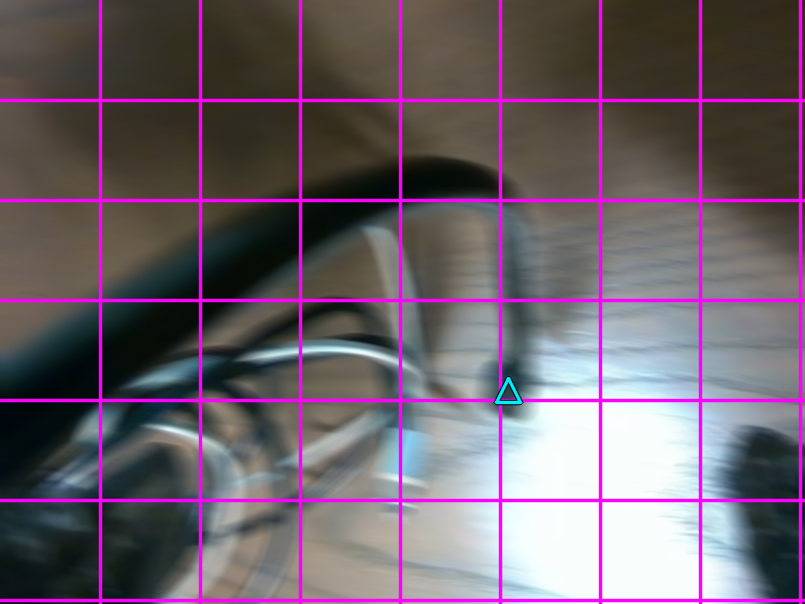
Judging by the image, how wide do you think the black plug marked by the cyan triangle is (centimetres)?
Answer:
1.3 centimeters, roughly.
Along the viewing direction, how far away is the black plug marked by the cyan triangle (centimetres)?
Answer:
About 17.2 centimeters.
